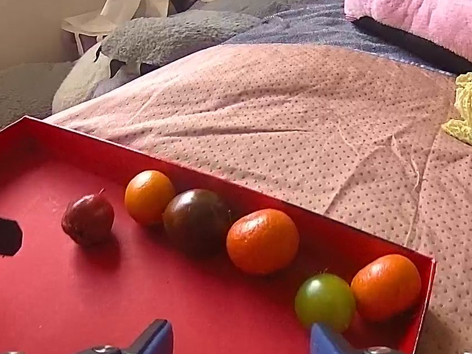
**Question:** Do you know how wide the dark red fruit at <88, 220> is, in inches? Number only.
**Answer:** 1.3

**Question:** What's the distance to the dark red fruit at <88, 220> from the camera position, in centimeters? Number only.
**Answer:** 24.3

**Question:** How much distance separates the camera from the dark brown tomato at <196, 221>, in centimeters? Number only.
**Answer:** 24.1

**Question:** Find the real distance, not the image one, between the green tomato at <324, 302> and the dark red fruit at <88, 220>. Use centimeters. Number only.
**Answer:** 14.4

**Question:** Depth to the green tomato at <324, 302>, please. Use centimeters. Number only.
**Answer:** 20.5

